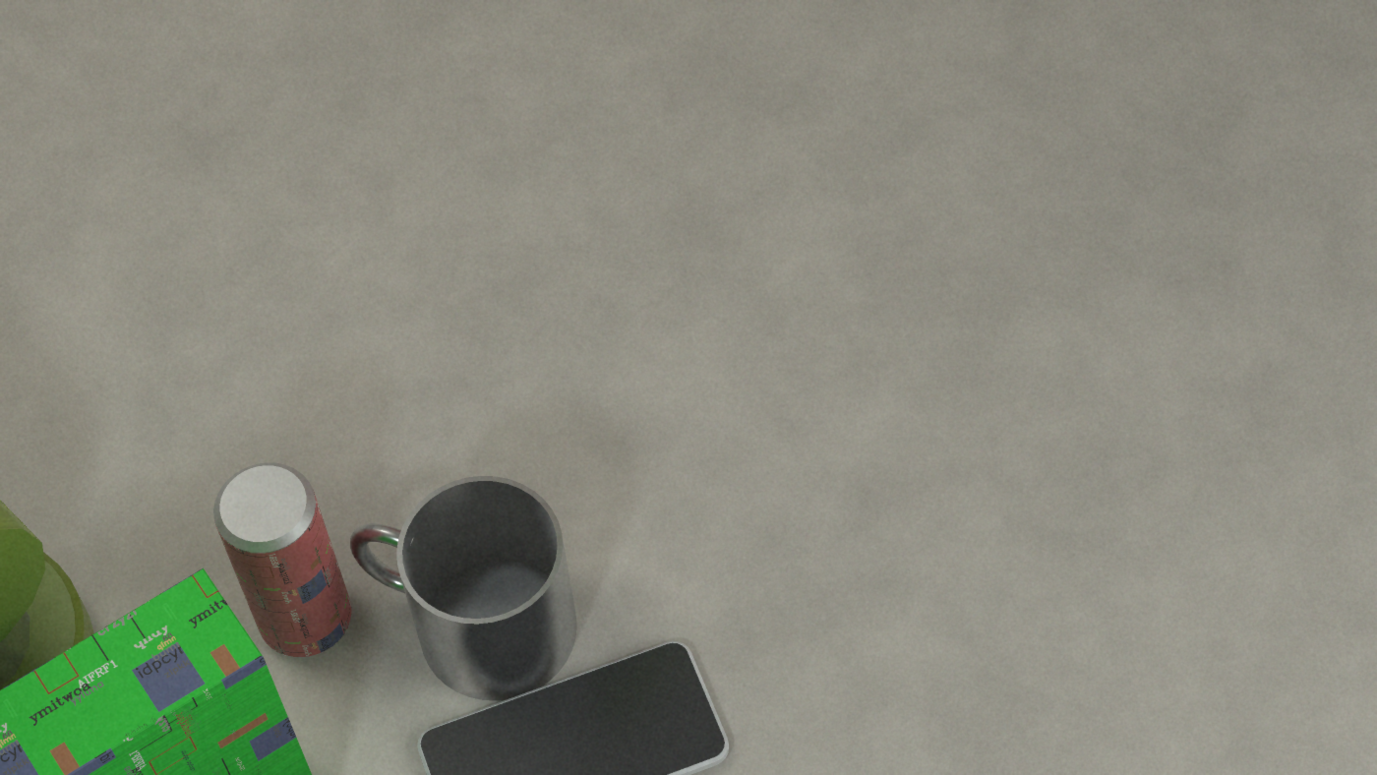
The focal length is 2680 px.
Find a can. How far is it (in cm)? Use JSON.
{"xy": [283, 559], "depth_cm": 138.3}
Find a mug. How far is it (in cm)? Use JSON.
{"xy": [481, 574], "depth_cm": 150.2}
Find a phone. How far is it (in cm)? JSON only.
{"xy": [591, 725], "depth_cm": 144.7}
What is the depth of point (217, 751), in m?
1.298
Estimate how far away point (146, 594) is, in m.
1.509
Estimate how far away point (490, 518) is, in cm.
146.5
